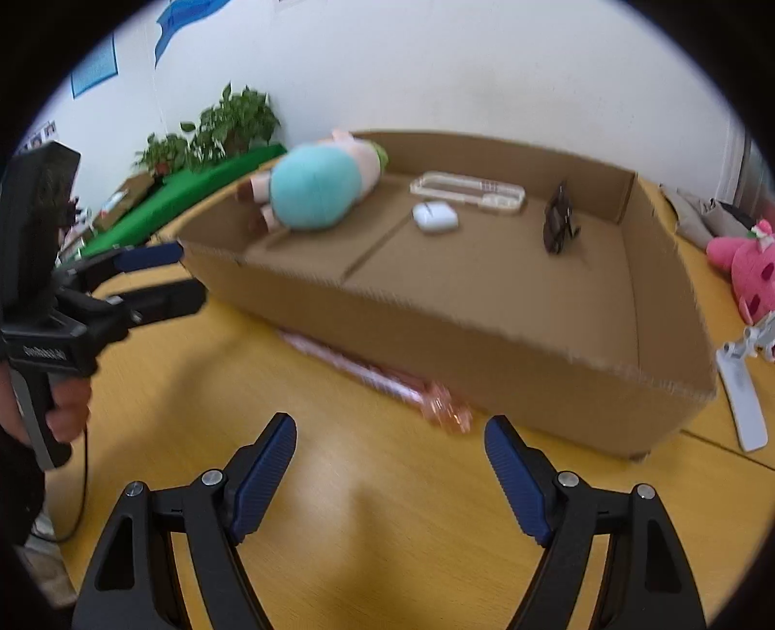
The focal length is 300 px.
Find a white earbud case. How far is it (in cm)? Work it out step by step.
Position in the image: (435, 218)
Opposite edges: (413, 220), (457, 214)
Span in pixels = √((457 − 413)² + (220 − 214)²) = 44 px
True span ≈ 4.6 cm
Depth = focal length × true span / span in pixels = 300 × 4.6 / 44 = 31.4 cm
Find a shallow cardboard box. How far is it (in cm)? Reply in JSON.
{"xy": [485, 339], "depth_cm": 10.9}
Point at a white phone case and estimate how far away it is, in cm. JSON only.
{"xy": [465, 189], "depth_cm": 36.3}
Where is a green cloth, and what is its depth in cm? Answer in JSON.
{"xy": [194, 194], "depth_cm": 85.7}
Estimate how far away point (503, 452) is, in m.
0.093
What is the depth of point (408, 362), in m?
0.157
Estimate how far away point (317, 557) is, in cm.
12.0
